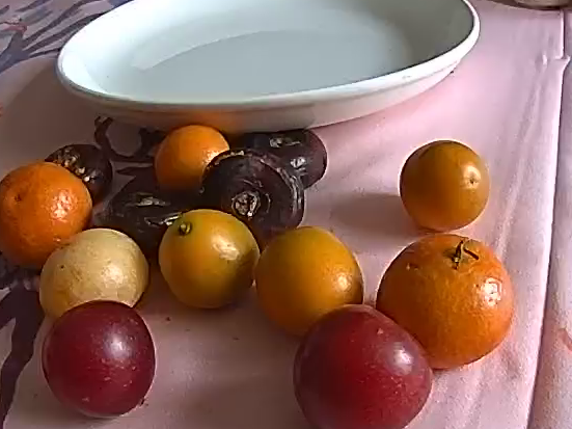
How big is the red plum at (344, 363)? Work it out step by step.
Physical size ≈ 4.1 cm
Edges: (308, 327), (407, 426)
Size in pixels = sqrt((407 - 308)^2 + (426 - 327)^2) = 140 px
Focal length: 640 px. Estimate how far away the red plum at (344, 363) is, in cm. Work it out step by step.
Distance from the camera = focal length * physical size / size in pixels = 640 * 4.1 / 140 = 18.7 cm
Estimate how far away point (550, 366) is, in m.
0.20
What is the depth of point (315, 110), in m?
0.28
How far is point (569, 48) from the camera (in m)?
0.38
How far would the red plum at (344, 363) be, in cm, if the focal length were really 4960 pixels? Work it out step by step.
Distance from the camera = focal length * physical size / size in pixels = 4960 * 4.1 / 140 = 145.3 cm
